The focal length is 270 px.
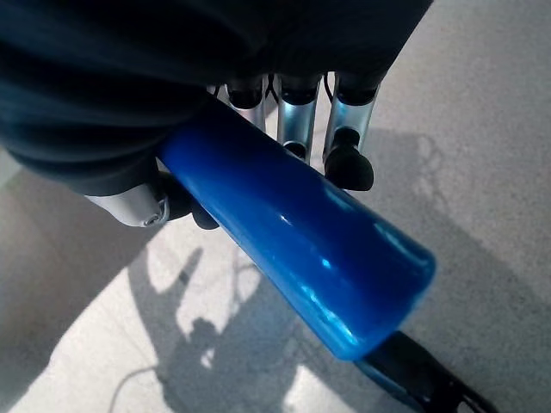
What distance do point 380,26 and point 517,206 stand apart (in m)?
0.395

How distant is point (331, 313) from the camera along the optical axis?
68mm

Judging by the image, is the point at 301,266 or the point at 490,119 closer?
the point at 301,266

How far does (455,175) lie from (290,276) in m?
0.376

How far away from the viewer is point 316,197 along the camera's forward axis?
3.13 inches

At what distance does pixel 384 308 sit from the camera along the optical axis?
6.4cm

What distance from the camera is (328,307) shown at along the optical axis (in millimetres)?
68

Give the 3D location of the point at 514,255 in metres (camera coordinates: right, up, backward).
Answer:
(0.307, -0.043, -0.330)

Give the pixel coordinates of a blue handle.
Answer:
[300, 241]

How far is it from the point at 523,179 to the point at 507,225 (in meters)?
0.065

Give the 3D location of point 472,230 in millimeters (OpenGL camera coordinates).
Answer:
(261, -13, -339)

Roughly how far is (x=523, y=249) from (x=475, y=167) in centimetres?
11.5

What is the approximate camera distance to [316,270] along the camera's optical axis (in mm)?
71

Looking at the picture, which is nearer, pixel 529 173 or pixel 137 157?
pixel 137 157

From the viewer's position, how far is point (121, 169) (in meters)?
0.084

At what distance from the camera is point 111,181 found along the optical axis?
0.093m

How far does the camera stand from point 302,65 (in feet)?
0.264
